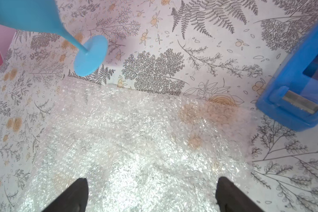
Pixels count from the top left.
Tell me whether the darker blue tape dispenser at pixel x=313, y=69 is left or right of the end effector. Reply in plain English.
Measured against the claw, the darker blue tape dispenser at pixel x=313, y=69 lies right.
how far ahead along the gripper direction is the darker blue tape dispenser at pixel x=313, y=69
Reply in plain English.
The forward distance from the fingertips along the tool axis to the darker blue tape dispenser at pixel x=313, y=69 is 3.2 inches.
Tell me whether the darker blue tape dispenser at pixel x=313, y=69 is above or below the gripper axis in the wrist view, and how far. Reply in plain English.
In the wrist camera image, the vertical offset of the darker blue tape dispenser at pixel x=313, y=69 from the gripper's pointing line is 2.2 inches up.
